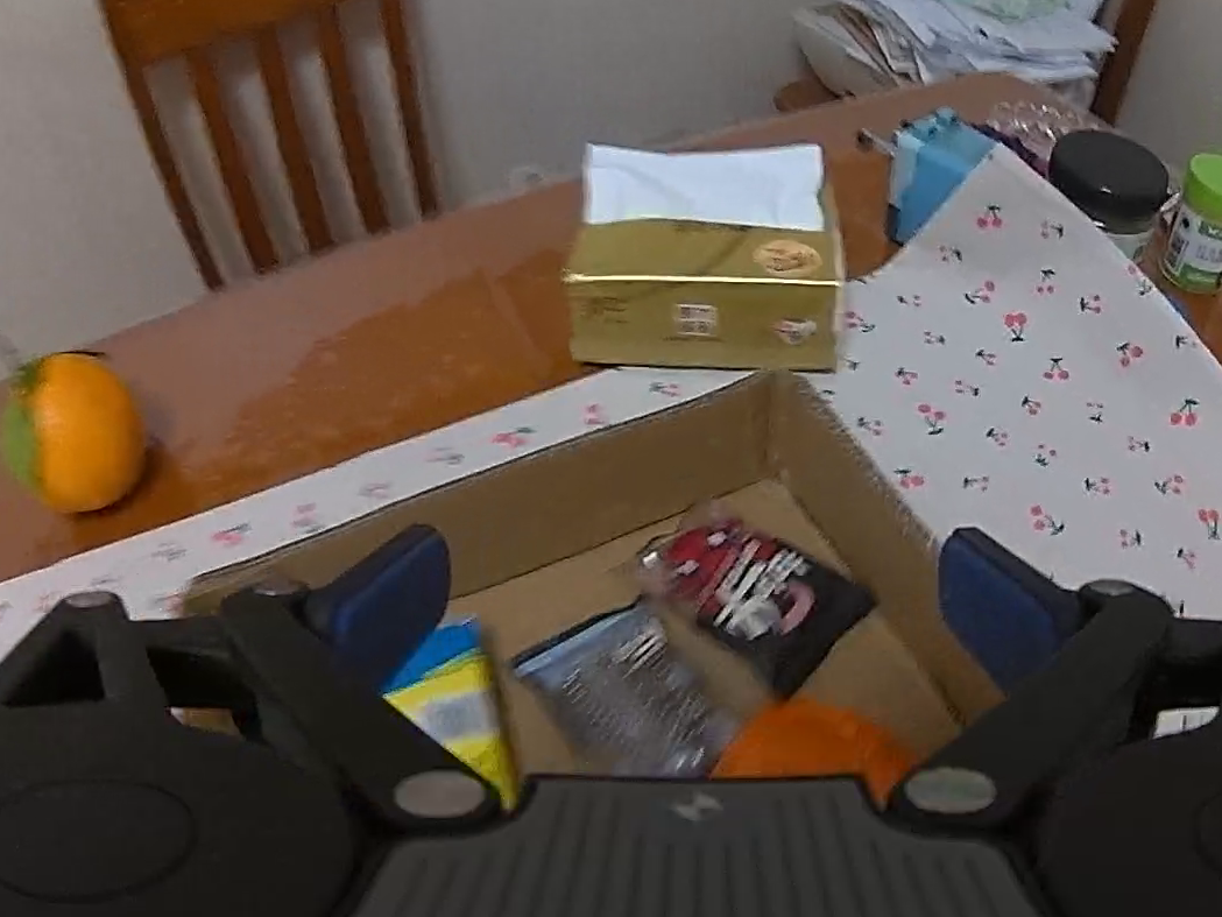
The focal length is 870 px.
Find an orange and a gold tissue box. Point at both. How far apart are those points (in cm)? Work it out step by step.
Orange: at (77, 437), depth ≈ 33.7 cm
Gold tissue box: at (706, 274), depth ≈ 40.1 cm
Offset across the image ≈ 31.1 cm
Depth offset = 40.1 - 33.7 = 6.4 cm
Distance = √(offset across the image² + depth offset²) = √(31.1² + 6.4²) = 31.8 cm
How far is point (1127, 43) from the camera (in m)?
1.147
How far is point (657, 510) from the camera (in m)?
0.350
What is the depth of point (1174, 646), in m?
0.083
